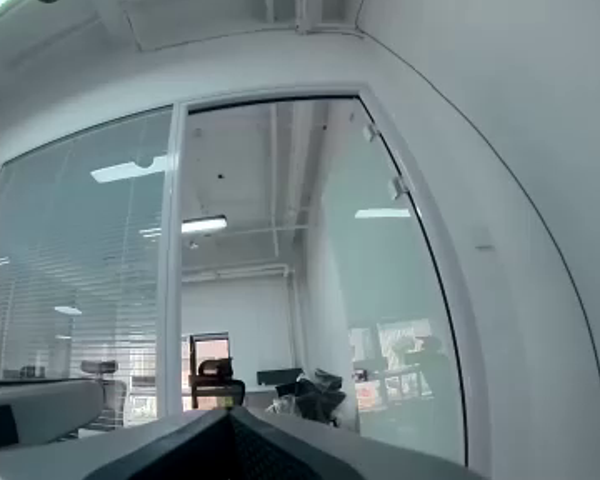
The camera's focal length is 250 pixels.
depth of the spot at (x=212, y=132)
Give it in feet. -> Roughly 9.3 ft.
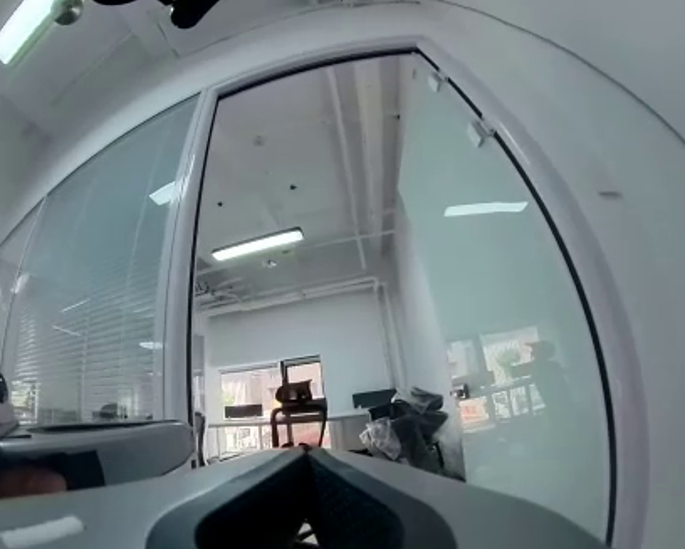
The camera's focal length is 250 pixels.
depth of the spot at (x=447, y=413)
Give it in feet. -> Roughly 7.0 ft.
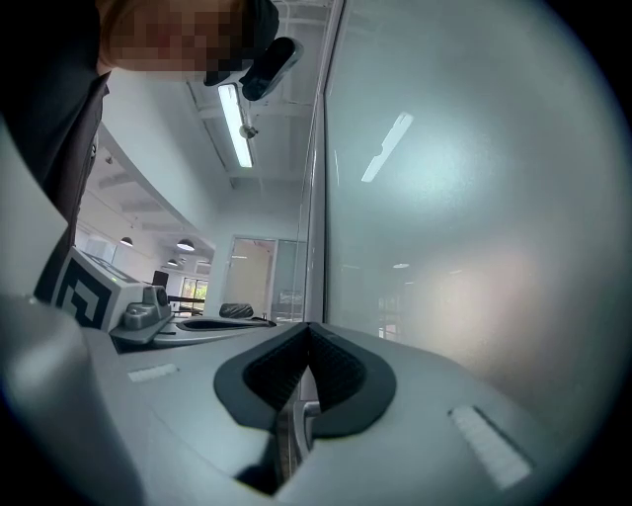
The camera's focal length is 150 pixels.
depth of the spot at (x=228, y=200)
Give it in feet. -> Roughly 10.5 ft.
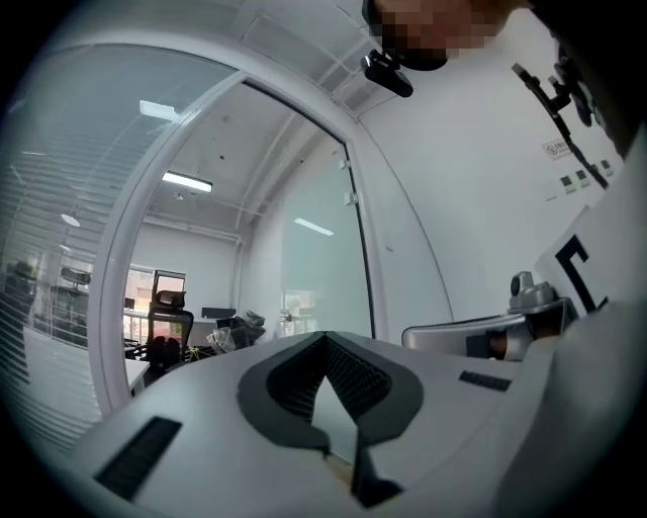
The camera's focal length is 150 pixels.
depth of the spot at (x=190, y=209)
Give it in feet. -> Roughly 10.3 ft.
